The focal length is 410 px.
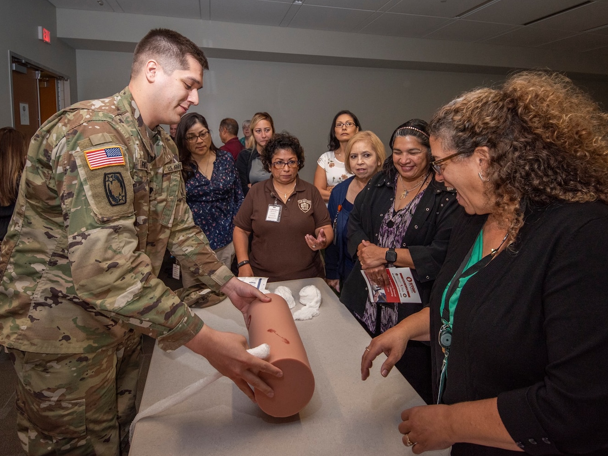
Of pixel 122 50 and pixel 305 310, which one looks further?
pixel 122 50

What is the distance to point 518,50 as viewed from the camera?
7.14 metres

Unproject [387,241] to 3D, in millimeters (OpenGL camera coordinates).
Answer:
(393, -61, -1918)

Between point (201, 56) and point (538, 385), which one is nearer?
point (538, 385)

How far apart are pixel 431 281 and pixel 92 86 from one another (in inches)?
246

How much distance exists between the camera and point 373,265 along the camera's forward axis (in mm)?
1758

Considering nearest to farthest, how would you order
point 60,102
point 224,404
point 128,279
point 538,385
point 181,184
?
point 538,385 → point 128,279 → point 224,404 → point 181,184 → point 60,102

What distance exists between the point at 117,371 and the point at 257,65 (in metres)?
6.31

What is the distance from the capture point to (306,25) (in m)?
6.06

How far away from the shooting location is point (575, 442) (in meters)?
0.70

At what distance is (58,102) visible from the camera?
567 centimetres

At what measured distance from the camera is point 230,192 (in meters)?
3.22

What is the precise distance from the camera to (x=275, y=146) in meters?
2.58

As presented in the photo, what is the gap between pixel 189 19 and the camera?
19.2 ft

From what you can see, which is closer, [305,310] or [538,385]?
[538,385]

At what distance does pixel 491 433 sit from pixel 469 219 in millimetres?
532

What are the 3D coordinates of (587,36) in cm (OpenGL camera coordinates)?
(455, 307, -633)

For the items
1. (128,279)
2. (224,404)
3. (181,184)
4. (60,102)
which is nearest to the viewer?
(128,279)

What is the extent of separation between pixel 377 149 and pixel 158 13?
14.9 feet

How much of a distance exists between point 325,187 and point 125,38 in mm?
3969

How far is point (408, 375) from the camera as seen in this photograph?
1.77 metres

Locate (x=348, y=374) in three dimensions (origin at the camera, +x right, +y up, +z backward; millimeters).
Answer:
(136, -439, -1235)

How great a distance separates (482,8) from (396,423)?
5.66m
